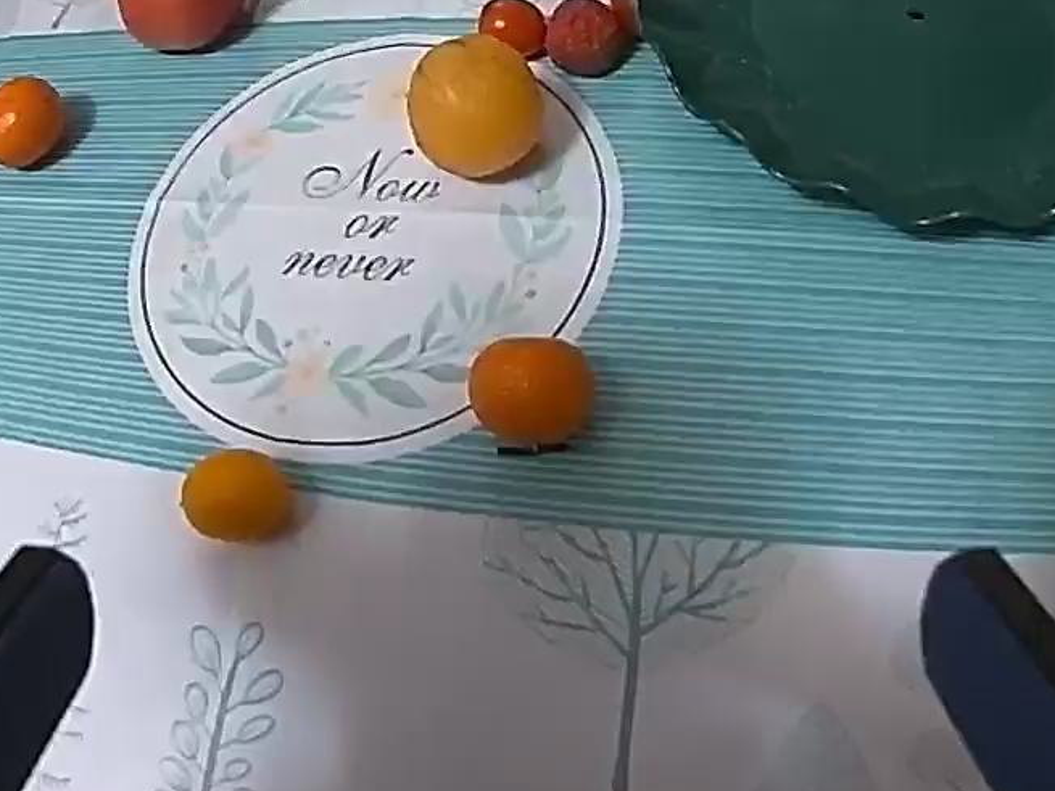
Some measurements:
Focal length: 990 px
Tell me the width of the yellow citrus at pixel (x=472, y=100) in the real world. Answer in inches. 2.0 in
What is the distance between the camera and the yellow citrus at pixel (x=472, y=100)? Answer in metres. 0.356 m
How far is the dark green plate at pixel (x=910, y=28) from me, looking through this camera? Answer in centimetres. 39.1 cm
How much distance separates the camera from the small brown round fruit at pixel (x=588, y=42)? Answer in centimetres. 39.6 cm
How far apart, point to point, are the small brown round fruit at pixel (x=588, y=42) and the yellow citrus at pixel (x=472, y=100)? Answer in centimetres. 6.8 cm
